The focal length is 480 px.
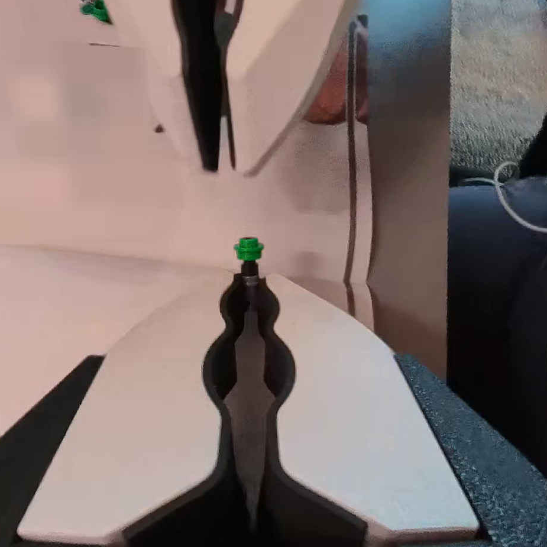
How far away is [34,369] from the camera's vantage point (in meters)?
0.137

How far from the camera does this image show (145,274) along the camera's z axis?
6.00 inches

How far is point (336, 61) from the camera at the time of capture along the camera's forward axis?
19.7 cm

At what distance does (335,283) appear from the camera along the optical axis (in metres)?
0.159

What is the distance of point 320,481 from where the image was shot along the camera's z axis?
0.069m

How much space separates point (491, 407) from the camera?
0.276m

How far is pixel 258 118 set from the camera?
0.101 meters

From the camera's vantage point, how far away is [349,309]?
0.156 metres

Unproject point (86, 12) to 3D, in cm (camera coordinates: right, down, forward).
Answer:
(-7.4, -10.1, 19.3)

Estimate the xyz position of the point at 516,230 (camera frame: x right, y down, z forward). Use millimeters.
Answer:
(154, -25, 316)

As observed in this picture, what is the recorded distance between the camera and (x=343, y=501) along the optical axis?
6.6 centimetres
